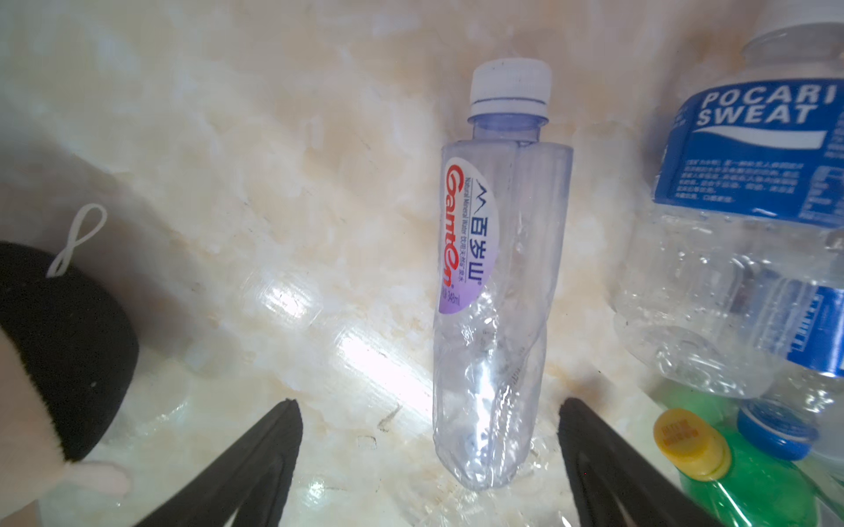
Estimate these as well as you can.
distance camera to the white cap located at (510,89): 11.7 centimeters
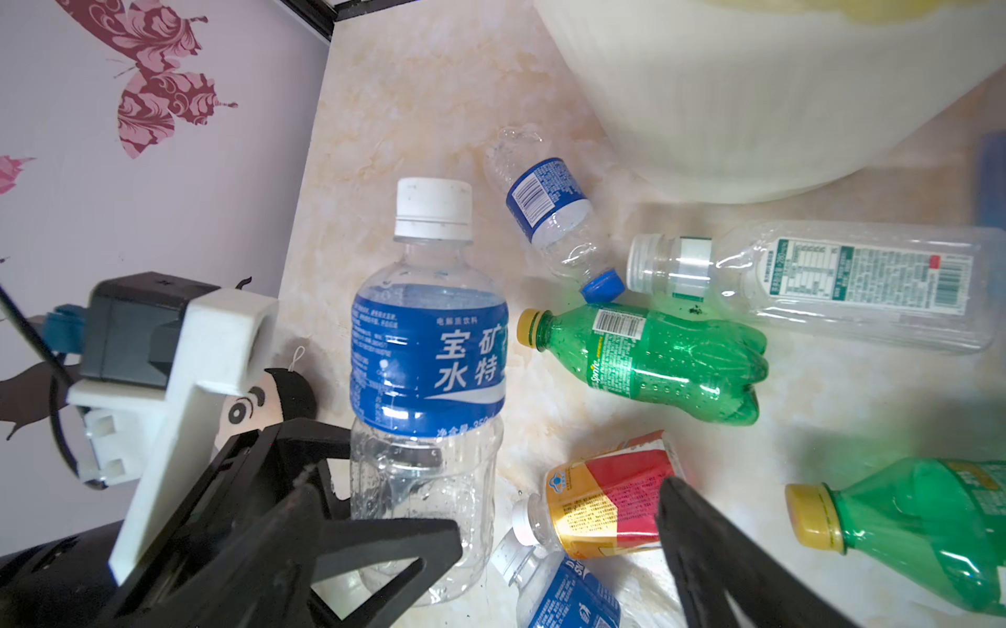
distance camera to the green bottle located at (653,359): 22.1 centimeters
